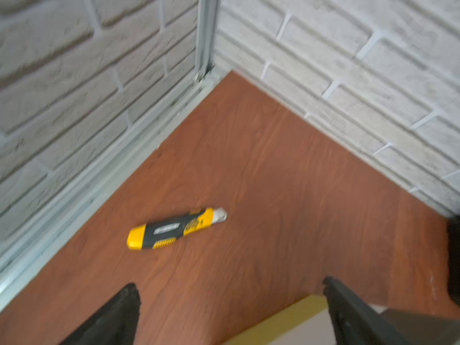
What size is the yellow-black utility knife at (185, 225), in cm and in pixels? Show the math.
Actual size ≈ 16.1 cm
Edges: (126, 242), (226, 215)
Size in pixels = sqrt((226 - 126)^2 + (242 - 215)^2) = 104 px
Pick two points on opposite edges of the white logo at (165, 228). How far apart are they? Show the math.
Actual size ≈ 3.9 cm
Edges: (154, 232), (179, 224)
Size in pixels = sqrt((179 - 154)^2 + (232 - 224)^2) = 26 px
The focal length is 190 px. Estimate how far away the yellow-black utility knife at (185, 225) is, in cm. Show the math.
Depth = focal length * actual size / size in pixels = 190 * 16.1 / 104 = 29.4 cm
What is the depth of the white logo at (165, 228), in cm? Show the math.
Depth = focal length * actual size / size in pixels = 190 * 3.9 / 26 = 28.5 cm
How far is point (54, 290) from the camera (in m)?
0.266
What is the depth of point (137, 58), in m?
0.326
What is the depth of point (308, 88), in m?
0.450
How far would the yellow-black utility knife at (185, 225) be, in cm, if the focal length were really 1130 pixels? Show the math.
Depth = focal length * actual size / size in pixels = 1130 * 16.1 / 104 = 174.9 cm
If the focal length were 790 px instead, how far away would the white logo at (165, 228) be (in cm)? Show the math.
Depth = focal length * actual size / size in pixels = 790 * 3.9 / 26 = 118.5 cm
